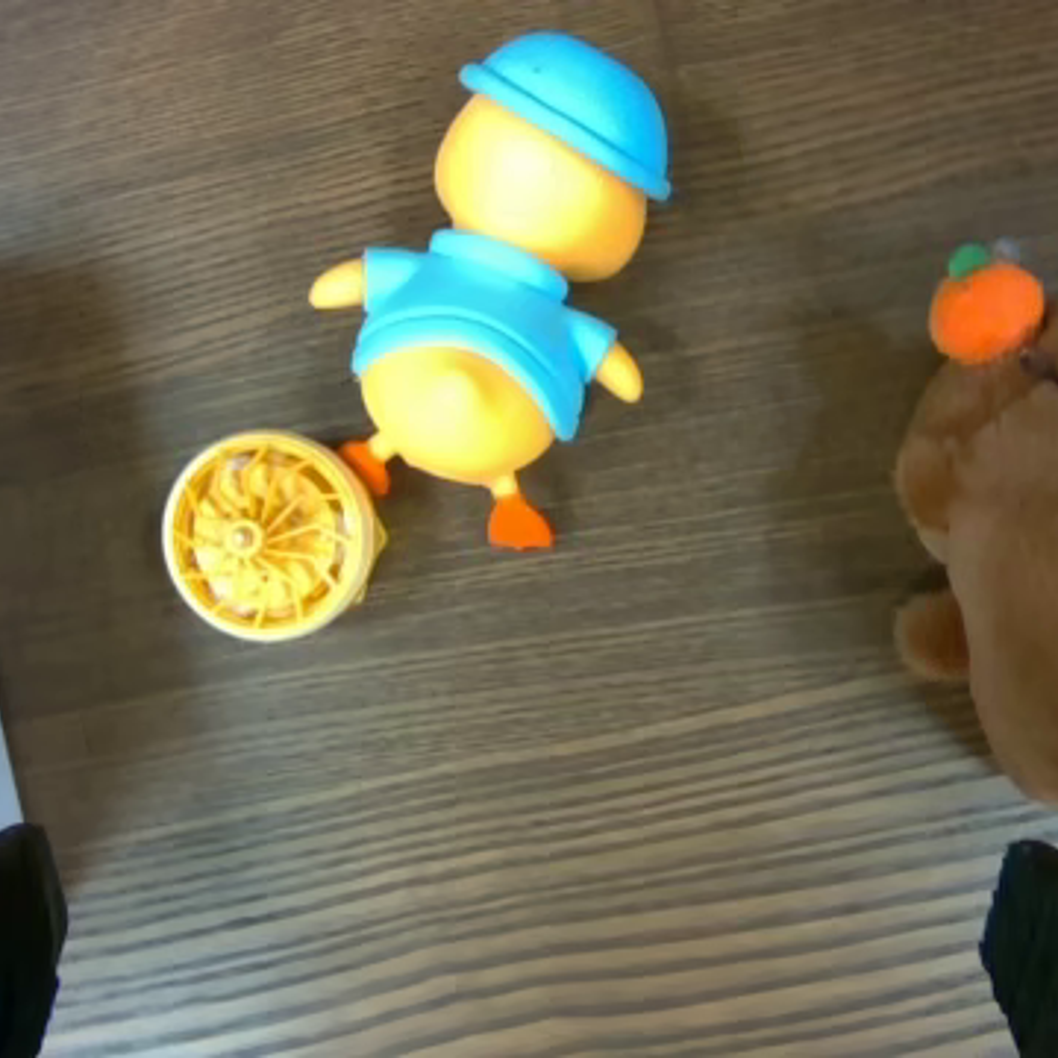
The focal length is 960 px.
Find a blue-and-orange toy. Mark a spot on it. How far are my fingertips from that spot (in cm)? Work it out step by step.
Where the fingertips would meet: at (539, 876), depth ≈ 9.5 cm
Blue-and-orange toy: at (480, 357), depth ≈ 20.2 cm
Ahead = object depth - fingertip depth = 20.2 - 9.5 = 10.7 cm
Right of the fingertips ≈ -1.3 cm
Down from the fingertips ≈ -7.1 cm
Distance = sqrt(ahead^2 + right^2 + down^2) = sqrt(10.7^2 + (-1.3)^2 + (-7.1)^2) = 12.9 cm
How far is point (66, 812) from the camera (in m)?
0.258
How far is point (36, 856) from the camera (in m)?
0.091
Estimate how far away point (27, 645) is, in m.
0.259
